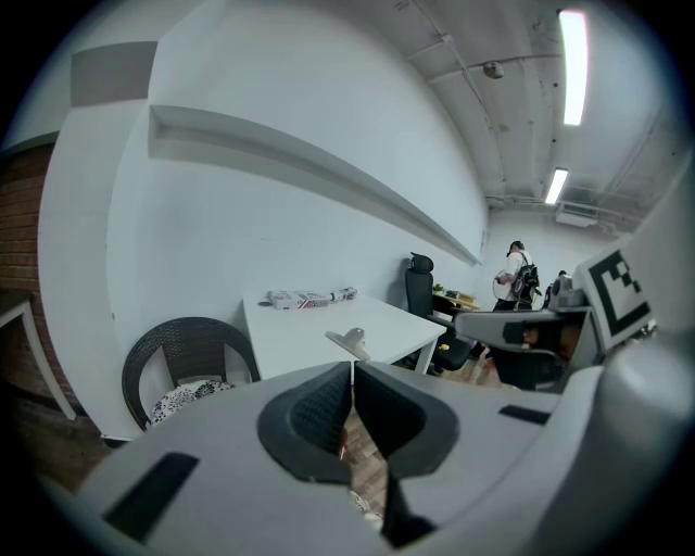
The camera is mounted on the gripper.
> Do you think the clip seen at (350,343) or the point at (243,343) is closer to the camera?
The clip seen at (350,343) is closer to the camera.
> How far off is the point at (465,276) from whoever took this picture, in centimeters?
It's 311.1 cm away.
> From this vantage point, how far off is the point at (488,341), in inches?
I'd estimate 4.8 in.
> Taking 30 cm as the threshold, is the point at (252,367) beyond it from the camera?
yep
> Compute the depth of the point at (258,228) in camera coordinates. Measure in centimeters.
Depth: 69.7 cm.
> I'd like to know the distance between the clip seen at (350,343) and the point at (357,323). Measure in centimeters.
They're about 19.6 cm apart.
